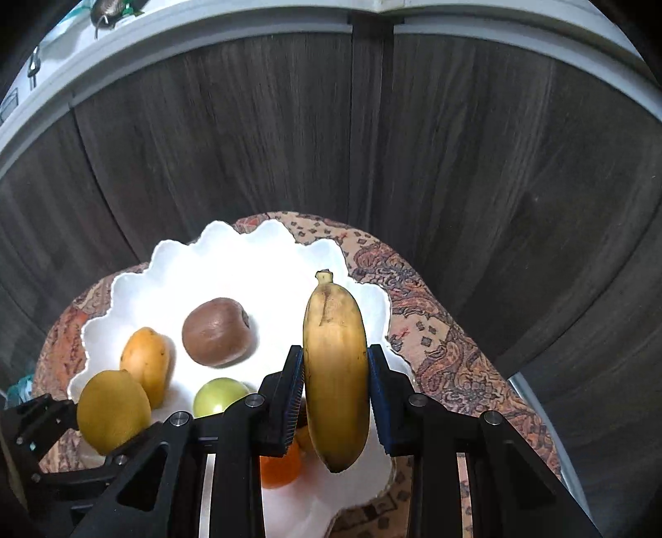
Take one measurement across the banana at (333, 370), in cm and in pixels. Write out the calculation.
Actual span ≈ 2.7 cm
Opposite edges: (305, 372), (368, 369)
Span in the image = sqrt((368 - 305)^2 + (372 - 369)^2) = 63 px
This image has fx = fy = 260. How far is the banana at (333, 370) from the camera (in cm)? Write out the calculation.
Distance = focal length * actual span / span in the image = 260 * 2.7 / 63 = 11.1 cm
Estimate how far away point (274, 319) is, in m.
0.230
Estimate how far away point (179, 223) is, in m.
0.342
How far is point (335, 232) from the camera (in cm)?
32.9
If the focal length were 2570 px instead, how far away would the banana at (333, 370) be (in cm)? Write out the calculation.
Distance = focal length * actual span / span in the image = 2570 * 2.7 / 63 = 110.1 cm
